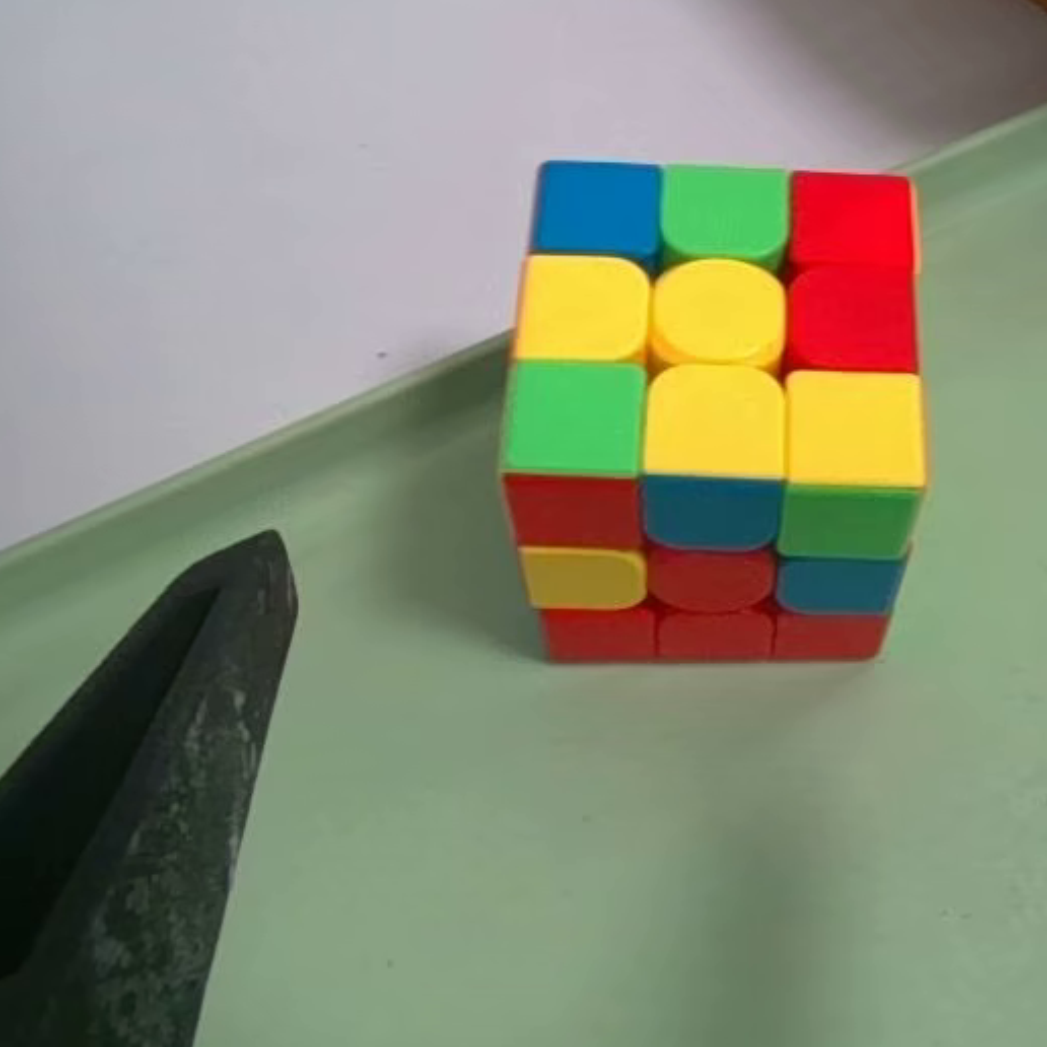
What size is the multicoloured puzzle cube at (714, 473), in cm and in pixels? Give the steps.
Actual span: about 7.5 cm
Edge pixels: (714, 167), (714, 658)
Apparent span = 658 - 167 = 491 px
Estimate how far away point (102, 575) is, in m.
0.22
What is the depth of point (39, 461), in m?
0.24
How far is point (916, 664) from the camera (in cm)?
21.8
